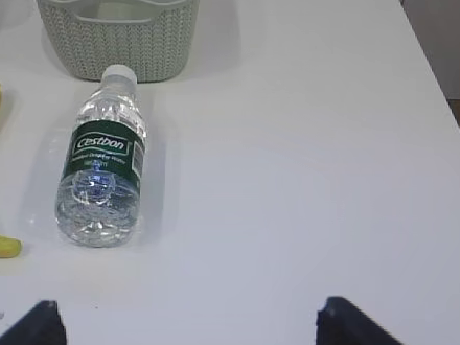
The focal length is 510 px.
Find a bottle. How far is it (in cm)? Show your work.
Pixel: (104, 164)
Opposite edges: (67, 151), (144, 160)
Size in the image = sqrt((144 - 67)**2 + (160 - 151)**2) = 78 px
Physical size ~ 5.9 cm
Distance = focal length * physical size / size in the image = 510 * 5.9 / 78 = 38.6 cm
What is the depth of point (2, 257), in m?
0.386
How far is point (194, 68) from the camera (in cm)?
53.7
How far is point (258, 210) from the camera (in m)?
0.422
